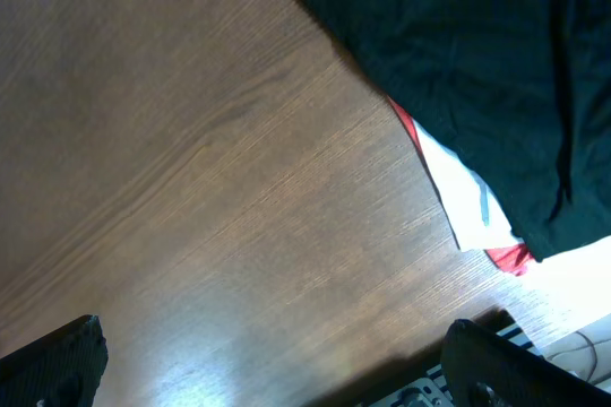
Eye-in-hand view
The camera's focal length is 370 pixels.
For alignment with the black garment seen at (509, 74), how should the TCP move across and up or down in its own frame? Right 186 mm and up 44 mm.
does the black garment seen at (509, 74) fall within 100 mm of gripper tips Nope.
